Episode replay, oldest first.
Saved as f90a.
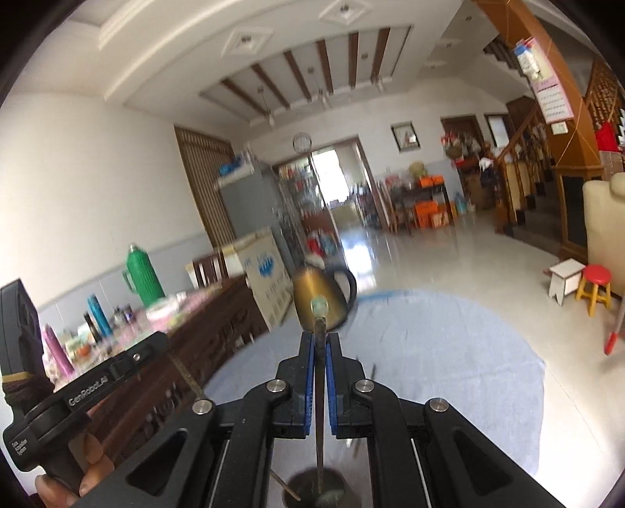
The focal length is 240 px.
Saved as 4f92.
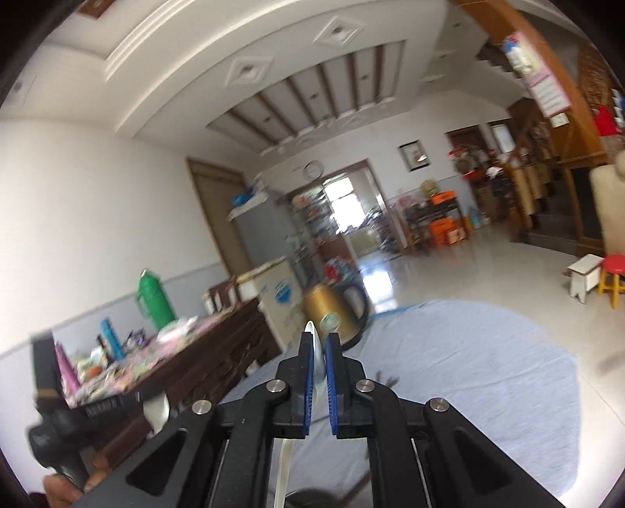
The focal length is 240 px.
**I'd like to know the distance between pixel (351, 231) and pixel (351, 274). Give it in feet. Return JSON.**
{"result_ft": 3.3}

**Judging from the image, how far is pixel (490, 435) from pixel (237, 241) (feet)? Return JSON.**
{"result_ft": 10.7}

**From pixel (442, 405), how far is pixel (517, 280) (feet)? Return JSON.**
{"result_ft": 7.5}

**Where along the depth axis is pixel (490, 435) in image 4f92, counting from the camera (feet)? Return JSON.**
{"result_ft": 0.7}

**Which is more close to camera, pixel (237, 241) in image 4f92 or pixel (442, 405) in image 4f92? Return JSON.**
{"result": "pixel (442, 405) in image 4f92"}

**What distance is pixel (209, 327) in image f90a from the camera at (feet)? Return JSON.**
{"result_ft": 2.6}

